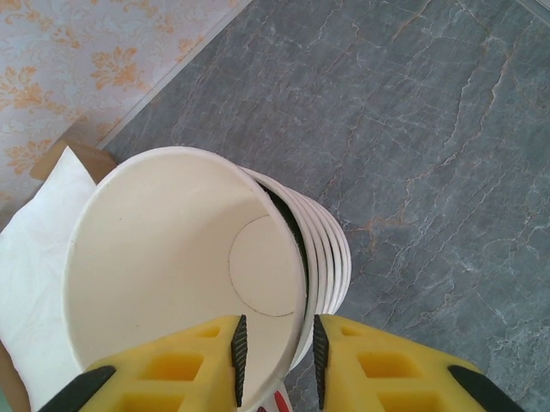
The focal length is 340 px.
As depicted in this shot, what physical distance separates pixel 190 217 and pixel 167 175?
38 mm

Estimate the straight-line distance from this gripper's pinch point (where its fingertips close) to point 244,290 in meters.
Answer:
0.113

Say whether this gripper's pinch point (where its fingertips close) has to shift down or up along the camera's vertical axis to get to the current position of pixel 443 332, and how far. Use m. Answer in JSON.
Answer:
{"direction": "down", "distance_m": 0.068}

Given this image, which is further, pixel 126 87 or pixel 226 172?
pixel 126 87

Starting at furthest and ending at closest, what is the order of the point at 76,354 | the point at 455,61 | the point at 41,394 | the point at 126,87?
the point at 126,87
the point at 41,394
the point at 455,61
the point at 76,354

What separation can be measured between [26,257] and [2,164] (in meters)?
0.107

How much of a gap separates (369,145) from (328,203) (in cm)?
6.3

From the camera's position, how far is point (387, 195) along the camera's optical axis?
11.38 inches

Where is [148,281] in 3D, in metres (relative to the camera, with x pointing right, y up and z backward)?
(-0.057, -0.035, -0.148)

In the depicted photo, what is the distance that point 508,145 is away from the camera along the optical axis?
0.264m

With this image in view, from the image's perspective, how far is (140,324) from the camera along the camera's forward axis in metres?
0.140

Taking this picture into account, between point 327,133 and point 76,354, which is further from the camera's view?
point 327,133

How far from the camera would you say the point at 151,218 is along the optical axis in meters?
0.142

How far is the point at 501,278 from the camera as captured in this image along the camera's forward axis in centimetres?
25.6

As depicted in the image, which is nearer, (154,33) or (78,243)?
(78,243)

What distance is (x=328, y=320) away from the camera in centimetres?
8.4

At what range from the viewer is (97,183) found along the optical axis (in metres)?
0.336

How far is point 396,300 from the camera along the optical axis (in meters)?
0.278

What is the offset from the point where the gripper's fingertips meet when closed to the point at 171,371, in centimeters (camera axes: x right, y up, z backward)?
(-2.3, -0.1, 2.2)

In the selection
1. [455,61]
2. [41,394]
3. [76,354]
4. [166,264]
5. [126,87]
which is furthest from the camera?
[126,87]

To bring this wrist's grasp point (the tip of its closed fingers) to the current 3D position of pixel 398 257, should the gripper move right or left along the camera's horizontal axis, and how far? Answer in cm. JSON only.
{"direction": "right", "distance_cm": 10.0}

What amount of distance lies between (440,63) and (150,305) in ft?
0.960

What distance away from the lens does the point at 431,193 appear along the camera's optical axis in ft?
0.912

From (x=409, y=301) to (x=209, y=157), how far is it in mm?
232

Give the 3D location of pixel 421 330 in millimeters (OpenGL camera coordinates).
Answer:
(116, -103, -269)

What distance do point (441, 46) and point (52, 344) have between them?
46.1 cm

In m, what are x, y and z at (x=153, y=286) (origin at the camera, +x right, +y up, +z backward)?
(-0.056, -0.037, -0.150)
